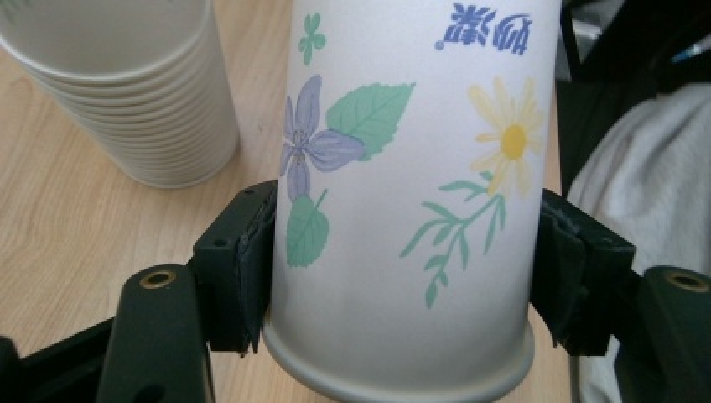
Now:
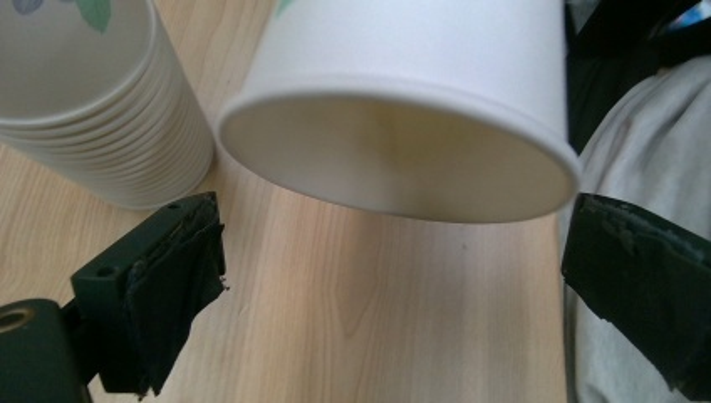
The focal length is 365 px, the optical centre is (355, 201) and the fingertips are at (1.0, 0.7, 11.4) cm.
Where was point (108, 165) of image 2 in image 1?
[140, 134]
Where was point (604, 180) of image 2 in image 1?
[607, 189]
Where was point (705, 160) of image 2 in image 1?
[702, 172]
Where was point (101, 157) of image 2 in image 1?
[135, 124]
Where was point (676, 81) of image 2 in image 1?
[674, 103]
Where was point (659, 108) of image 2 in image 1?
[659, 125]
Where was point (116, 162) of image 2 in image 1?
[149, 132]
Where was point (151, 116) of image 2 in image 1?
[190, 94]
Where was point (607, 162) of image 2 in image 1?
[610, 173]
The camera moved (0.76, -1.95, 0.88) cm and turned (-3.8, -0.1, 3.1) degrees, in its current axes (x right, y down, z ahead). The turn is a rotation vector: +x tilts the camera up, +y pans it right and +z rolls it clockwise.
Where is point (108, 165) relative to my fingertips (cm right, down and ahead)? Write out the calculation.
Same point in image 1: (140, 134)
Lens distortion: small
Without the rotation = (140, 134) rotated by (3.8, 0.1, -3.1) degrees = (134, 121)
Parallax in y = 121 - 165 = -44 px
Pixels from centre = 121 - 201 = -80 px
Depth = (focal length · move down - pixels from centre · move ahead) / parallax = (365 · (-1.95) - (-80) · 0.88) / (-44) = (-711.75 - (-70.4)) / (-44) = -641.35 / (-44) = 14.6 cm
Right of the camera = (x - centre x) · depth / focal length = (108 - 355) · 14.6 / 365 = -9.9 cm
Down from the camera = (y - centre y) · depth / focal length = (165 - 201) · 14.6 / 365 = -1.4 cm
Offset = (right, down, depth) - fingertips = (-9.9, -1.4, 14.6) - (1.0, 0.7, 11.4) = (-10.9, -2.1, 3.2) cm
Between the fingers? no
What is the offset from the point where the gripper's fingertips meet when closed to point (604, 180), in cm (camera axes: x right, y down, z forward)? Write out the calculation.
Same point in image 1: (607, 189)
Lens distortion: small
Without the rotation = (607, 189) rotated by (3.8, 0.1, -3.1) degrees = (608, 151)
Parallax in y = 151 - 180 = -29 px
Pixels from centre = 151 - 201 = -50 px
Depth = (focal length · move down - pixels from centre · move ahead) / parallax = (365 · (-1.95) - (-50) · 0.88) / (-29) = (-711.75 - (-44)) / (-29) = -667.75 / (-29) = 23.0 cm
Right of the camera = (x - centre x) · depth / focal length = (604 - 355) · 23.0 / 365 = 15.7 cm
Down from the camera = (y - centre y) · depth / focal length = (180 - 201) · 23.0 / 365 = -1.3 cm
Offset = (right, down, depth) - fingertips = (15.7, -1.3, 23.0) - (1.0, 0.7, 11.4) = (14.7, -2.0, 11.6) cm
Between the fingers? no
